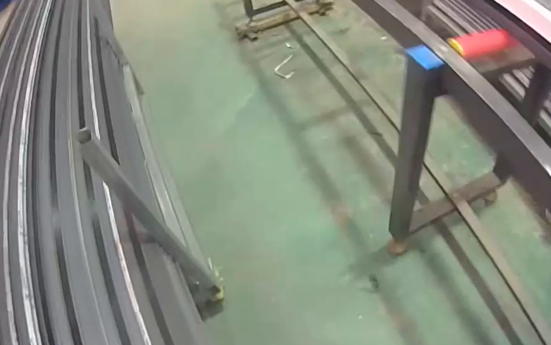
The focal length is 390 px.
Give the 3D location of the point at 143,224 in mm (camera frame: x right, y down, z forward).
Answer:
(-352, 127, 984)

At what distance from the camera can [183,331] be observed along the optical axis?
0.854m

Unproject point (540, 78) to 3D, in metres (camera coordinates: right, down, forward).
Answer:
(0.853, -0.353, 1.056)

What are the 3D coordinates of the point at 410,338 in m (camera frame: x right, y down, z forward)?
(0.482, 0.598, 1.262)

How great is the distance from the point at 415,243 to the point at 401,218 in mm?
297

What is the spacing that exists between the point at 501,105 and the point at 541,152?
0.131m

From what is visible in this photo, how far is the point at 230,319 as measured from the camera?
1444 millimetres

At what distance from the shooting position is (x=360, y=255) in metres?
1.506

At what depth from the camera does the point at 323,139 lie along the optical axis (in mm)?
1904

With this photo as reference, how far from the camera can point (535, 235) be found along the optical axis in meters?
1.422

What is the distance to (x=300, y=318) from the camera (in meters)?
1.403

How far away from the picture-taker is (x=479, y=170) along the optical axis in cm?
166.4

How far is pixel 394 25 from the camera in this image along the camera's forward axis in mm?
889

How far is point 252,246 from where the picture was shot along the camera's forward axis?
1644 millimetres
